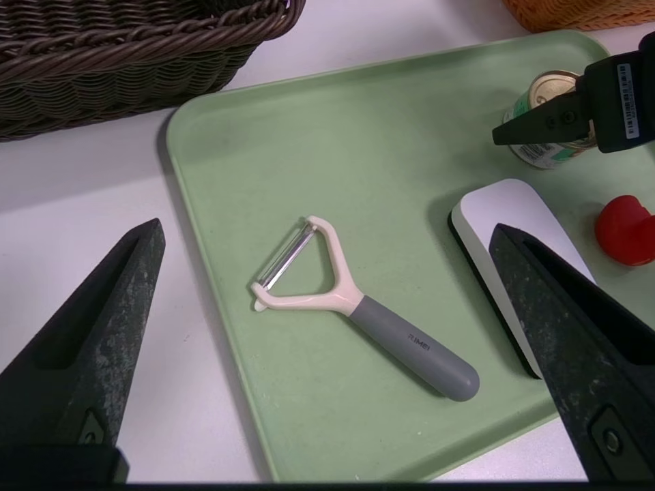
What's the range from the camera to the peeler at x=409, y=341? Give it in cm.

About 25.7 cm.

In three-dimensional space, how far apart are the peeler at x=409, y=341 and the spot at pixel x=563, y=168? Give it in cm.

About 20.5 cm, straight-line.

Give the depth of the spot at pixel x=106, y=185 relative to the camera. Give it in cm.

I'd estimate 26.7 cm.

